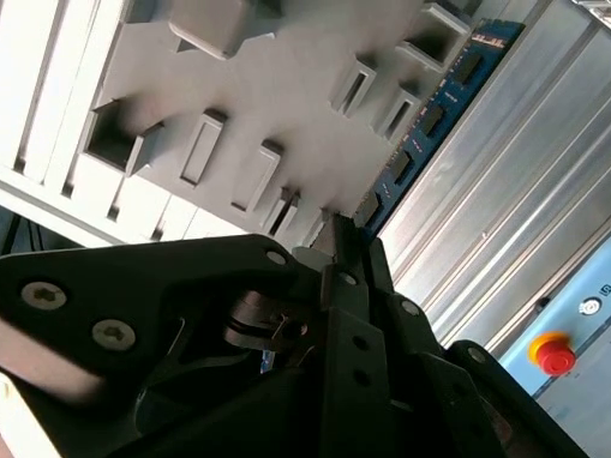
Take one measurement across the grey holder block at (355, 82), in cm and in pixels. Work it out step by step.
Actual span ≈ 3.8 cm
Edges: (339, 111), (367, 63)
Span in the image = √((367 - 339)² + (111 - 63)²) = 56 px
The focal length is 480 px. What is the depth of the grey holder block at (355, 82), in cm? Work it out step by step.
Distance = focal length × actual span / span in the image = 480 × 3.8 / 56 = 32.6 cm
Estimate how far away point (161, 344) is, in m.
0.080
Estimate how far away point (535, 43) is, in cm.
32.3
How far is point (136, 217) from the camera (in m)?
0.399
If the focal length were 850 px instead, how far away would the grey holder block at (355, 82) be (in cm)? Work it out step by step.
Distance = focal length × actual span / span in the image = 850 × 3.8 / 56 = 57.7 cm
